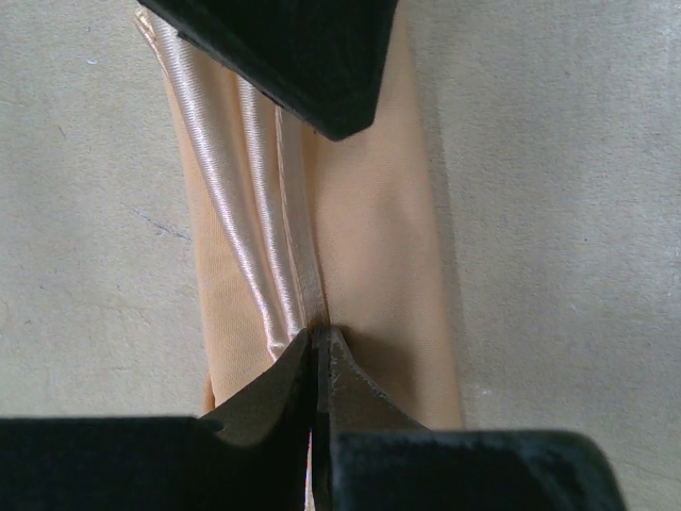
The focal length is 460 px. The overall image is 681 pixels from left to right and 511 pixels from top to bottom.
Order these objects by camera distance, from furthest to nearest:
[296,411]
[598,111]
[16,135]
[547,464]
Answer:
[16,135], [598,111], [296,411], [547,464]

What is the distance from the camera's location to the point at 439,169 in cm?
13.4

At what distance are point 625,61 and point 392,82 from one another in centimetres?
5.9

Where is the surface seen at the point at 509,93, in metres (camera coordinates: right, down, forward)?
(0.046, -0.044, 0.124)

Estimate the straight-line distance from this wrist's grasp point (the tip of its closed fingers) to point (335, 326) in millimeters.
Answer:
8

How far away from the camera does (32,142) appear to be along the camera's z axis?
177 millimetres

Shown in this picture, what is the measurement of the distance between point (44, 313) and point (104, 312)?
0.03 m

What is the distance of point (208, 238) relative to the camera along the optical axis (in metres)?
0.15

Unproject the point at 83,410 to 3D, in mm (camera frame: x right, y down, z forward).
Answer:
(-114, 69, 201)

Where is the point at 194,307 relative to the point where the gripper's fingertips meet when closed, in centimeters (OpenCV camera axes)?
(-4.8, -0.7, 2.3)

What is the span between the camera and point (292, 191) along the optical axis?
13.1 centimetres

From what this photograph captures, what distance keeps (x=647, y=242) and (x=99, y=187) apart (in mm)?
182

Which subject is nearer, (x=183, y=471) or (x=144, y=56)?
(x=183, y=471)

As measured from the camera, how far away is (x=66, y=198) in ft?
0.58

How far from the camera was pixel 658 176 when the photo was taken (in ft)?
0.39

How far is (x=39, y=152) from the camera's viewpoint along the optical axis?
0.18m

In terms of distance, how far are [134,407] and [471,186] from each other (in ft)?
0.53

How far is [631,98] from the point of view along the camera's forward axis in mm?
116

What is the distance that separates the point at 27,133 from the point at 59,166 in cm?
1.8

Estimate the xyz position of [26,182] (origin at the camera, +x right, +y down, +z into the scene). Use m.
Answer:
(-0.125, -0.029, 0.182)

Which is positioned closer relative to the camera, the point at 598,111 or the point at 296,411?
the point at 296,411

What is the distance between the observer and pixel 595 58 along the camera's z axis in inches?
4.59

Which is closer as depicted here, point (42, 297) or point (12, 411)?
point (42, 297)

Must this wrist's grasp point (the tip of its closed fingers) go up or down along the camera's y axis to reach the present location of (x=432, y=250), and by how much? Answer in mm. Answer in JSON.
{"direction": "up", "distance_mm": 28}

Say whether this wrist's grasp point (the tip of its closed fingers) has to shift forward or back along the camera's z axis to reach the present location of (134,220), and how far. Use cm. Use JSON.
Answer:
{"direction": "forward", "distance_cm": 2.3}

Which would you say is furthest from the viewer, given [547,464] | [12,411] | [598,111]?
[12,411]
